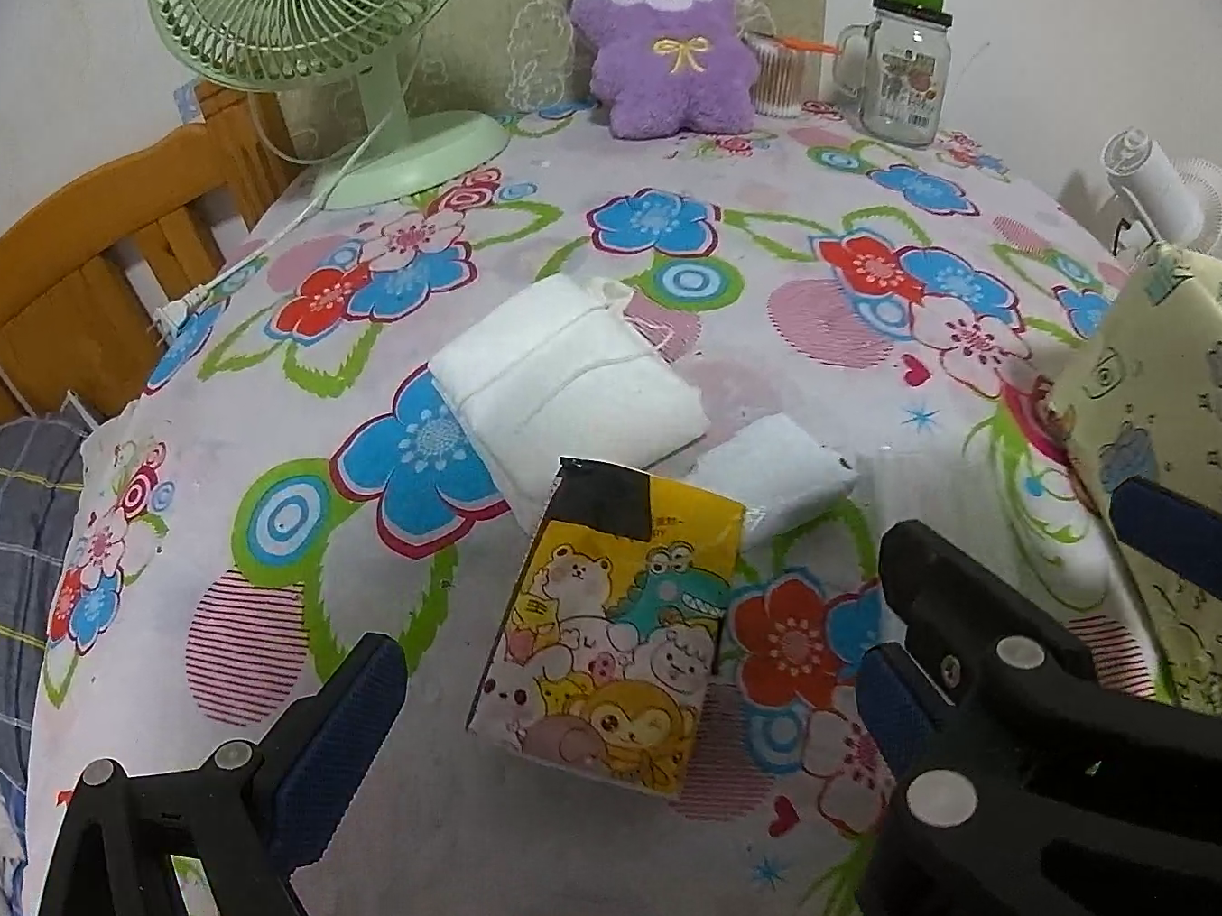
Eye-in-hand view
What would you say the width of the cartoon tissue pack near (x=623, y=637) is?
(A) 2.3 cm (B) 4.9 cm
(B)
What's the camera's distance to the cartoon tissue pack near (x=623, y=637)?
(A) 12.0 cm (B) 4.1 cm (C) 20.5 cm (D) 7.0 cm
(A)
